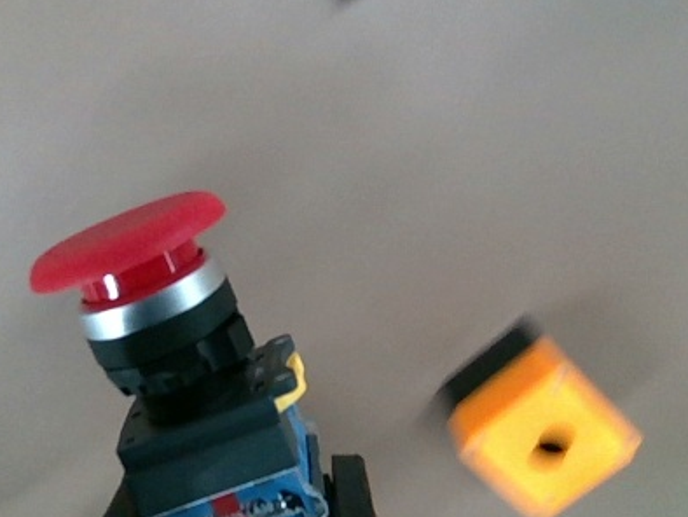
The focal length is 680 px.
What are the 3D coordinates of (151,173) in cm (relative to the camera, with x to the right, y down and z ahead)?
(-11.2, -4.9, 38.2)

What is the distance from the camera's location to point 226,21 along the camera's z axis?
0.356 m

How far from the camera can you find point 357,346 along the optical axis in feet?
1.432

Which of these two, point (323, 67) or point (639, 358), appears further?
point (639, 358)

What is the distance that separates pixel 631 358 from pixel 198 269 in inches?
15.99

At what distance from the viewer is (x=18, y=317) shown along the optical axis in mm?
406

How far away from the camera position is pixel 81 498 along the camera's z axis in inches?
18.11

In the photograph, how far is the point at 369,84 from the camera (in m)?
0.376

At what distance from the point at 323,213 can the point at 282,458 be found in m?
0.288

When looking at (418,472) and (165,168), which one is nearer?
(165,168)

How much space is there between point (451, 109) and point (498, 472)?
213 mm

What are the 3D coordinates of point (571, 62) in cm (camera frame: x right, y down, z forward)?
(12.6, -10.9, 38.2)

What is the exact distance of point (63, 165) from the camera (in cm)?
37.5

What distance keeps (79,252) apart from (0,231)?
309mm

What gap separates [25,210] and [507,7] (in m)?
0.295

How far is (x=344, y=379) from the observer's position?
1.459 ft

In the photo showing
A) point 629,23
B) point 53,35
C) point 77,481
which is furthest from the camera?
point 77,481

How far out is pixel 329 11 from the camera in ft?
1.178

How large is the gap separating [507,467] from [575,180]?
17.3cm

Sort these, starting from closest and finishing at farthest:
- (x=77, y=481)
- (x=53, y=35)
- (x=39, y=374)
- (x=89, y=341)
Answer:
(x=89, y=341)
(x=53, y=35)
(x=39, y=374)
(x=77, y=481)

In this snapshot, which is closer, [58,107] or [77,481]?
[58,107]

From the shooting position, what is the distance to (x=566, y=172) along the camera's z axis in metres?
0.406

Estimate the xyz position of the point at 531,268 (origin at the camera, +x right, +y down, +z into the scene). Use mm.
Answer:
(115, 6, 428)
